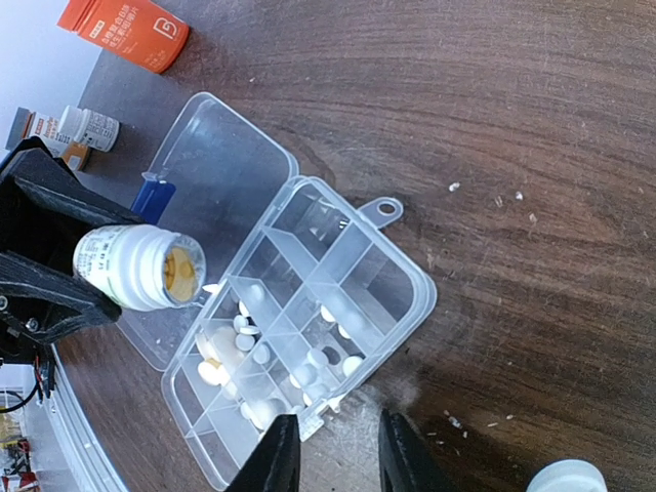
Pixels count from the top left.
Left or right of the claw is the white cap at (568,476)? -> Right.
For the tool to point directly at the small white bottle at (89,128), does it move up or down in the camera picture? -> Up.
I want to touch the orange bottle at (135,30). How should I move, in my own frame? Use metres. -> 0.154 metres left; 0.156 metres up; 0.189 metres forward.
How far forward is the small white bottle at (89,128), measured from the fingertips along where the gripper points? Use metres. -> 0.218 metres.
